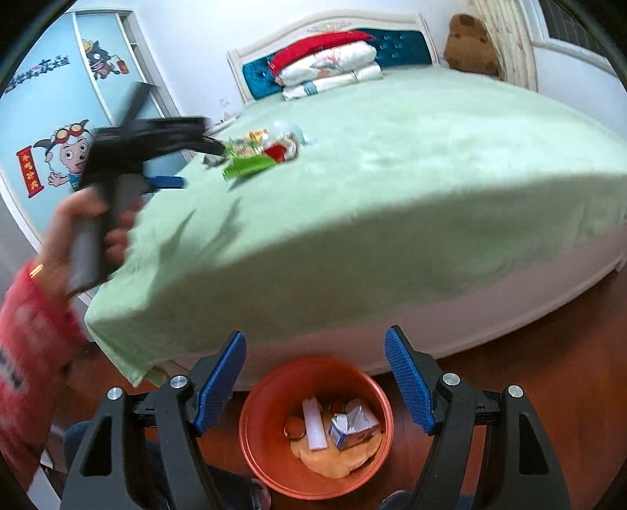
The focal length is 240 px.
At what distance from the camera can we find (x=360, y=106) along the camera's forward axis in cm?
53.5

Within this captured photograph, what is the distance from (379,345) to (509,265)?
10.32 inches

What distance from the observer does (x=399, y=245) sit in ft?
0.704

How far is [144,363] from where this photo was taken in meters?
0.390

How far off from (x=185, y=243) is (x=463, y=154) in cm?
36.2

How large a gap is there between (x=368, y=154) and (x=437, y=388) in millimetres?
277

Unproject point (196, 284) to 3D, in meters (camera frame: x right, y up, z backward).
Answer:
(-0.133, -0.013, -0.247)

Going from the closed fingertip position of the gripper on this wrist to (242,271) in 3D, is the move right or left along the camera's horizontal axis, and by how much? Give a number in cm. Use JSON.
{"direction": "left", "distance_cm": 7.4}

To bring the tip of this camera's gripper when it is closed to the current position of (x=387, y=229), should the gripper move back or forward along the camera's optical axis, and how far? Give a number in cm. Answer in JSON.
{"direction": "forward", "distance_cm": 7.4}

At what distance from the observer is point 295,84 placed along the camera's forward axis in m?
1.200

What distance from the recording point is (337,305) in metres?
0.282

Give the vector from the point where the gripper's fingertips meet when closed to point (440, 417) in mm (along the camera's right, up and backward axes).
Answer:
(39, -10, 70)

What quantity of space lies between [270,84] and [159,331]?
204.4 cm

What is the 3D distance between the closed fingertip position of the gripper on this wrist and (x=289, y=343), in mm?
272

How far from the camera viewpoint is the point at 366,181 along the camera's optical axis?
22.5 centimetres

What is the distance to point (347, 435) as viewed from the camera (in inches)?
14.12

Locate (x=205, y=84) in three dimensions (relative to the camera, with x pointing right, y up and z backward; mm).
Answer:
(-1003, 1728, -1527)

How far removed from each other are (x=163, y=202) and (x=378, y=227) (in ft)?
1.494

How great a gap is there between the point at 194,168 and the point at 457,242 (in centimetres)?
65.1

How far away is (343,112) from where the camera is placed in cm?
52.8

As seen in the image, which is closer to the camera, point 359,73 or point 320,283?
point 320,283

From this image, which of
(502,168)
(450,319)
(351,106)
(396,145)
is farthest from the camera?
(351,106)

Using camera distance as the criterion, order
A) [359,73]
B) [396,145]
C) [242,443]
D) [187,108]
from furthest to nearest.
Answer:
1. [187,108]
2. [359,73]
3. [242,443]
4. [396,145]

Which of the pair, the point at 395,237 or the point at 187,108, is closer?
the point at 395,237

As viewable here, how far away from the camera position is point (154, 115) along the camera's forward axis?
53.93 inches

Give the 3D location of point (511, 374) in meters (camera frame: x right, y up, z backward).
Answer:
(0.511, -0.263, -0.430)
